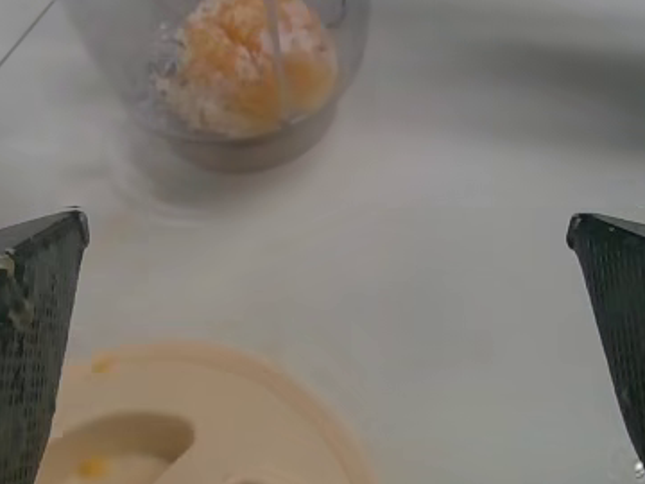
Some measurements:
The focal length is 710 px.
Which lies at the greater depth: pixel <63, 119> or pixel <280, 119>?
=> pixel <63, 119>
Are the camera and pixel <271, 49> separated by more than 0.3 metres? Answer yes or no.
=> no
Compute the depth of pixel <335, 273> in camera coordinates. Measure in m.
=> 0.231
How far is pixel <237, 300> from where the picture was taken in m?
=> 0.228
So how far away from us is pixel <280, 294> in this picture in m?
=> 0.228
